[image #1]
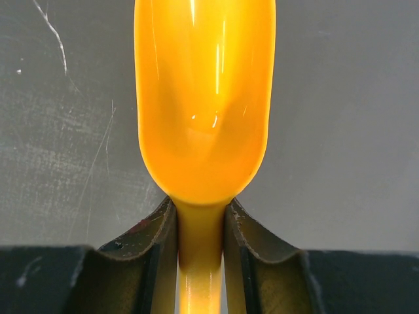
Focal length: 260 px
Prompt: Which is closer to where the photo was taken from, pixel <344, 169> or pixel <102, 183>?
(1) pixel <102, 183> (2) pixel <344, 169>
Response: 1

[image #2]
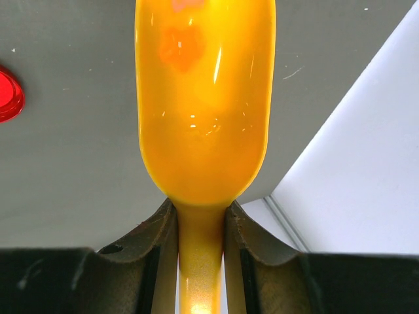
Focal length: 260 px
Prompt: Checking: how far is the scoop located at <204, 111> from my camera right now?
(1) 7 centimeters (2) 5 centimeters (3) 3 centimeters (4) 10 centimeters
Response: 4

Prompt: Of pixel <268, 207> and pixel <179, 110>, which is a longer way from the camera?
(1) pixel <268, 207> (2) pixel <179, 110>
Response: 1

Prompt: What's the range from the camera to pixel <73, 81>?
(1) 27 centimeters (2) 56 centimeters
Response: 1

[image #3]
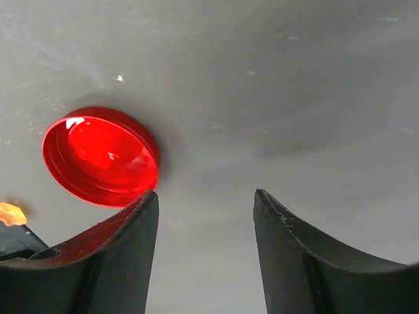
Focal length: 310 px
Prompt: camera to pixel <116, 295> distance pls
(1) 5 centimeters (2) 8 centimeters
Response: 2

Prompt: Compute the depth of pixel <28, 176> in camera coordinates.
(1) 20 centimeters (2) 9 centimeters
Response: 1

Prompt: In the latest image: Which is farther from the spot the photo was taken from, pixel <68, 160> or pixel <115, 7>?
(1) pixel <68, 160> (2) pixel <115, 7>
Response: 1

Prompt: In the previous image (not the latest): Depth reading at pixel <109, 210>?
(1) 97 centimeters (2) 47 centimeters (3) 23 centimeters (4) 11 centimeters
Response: 2

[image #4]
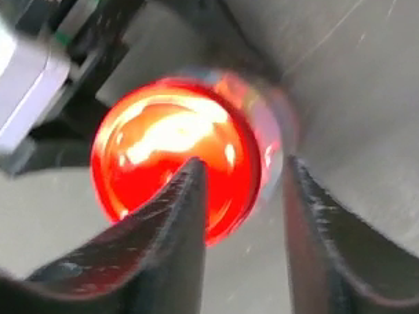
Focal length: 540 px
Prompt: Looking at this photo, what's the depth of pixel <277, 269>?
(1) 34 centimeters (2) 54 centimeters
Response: 1

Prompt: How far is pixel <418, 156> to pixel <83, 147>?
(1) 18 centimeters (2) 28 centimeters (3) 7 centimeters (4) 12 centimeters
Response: 1

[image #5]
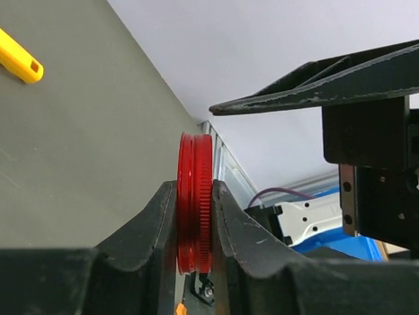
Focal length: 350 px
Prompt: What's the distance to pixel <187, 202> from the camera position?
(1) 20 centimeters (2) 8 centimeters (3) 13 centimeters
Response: 3

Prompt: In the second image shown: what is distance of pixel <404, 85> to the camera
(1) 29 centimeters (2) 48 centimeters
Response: 2

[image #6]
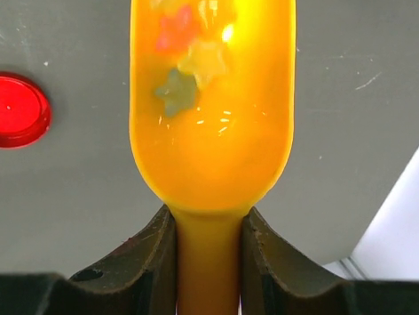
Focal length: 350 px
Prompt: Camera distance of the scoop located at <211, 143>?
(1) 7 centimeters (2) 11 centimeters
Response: 2

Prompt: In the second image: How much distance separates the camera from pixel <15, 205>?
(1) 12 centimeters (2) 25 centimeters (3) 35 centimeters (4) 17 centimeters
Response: 3

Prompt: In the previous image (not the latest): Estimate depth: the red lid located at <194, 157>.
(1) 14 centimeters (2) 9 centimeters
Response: 1

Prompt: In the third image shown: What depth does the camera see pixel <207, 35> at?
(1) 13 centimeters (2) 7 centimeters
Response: 1

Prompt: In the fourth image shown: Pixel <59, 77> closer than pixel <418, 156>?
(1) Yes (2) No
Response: 1

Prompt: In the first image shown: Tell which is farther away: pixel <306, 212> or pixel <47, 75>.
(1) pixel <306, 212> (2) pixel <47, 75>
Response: 1

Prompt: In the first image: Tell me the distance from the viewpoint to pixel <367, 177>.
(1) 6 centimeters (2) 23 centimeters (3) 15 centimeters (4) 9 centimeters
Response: 2

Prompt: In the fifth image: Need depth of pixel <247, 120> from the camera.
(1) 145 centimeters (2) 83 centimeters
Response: 2

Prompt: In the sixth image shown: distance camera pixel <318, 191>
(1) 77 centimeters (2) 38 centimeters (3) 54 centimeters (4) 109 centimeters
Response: 3

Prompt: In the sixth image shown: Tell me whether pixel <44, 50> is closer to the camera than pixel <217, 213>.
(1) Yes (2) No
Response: 2

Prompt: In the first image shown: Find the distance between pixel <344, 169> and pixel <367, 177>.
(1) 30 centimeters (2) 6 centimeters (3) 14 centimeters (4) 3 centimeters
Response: 4

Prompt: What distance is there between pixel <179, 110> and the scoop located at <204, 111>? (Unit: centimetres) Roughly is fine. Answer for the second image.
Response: 1 centimeter.

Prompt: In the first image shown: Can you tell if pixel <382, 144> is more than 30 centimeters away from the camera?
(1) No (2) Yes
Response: 1

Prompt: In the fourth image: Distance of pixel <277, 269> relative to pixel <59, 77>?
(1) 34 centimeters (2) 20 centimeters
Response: 2

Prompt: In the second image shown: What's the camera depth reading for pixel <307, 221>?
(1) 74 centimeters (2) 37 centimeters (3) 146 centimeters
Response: 1

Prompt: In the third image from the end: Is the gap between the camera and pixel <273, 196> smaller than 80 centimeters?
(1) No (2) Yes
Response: 2

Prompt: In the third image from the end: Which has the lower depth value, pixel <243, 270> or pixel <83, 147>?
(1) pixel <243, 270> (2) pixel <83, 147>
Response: 2

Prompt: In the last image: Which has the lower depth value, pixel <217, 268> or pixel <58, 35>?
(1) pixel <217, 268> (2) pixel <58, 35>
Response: 1

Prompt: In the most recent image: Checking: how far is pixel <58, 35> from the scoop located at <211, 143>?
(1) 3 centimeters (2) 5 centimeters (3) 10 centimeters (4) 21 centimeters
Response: 4

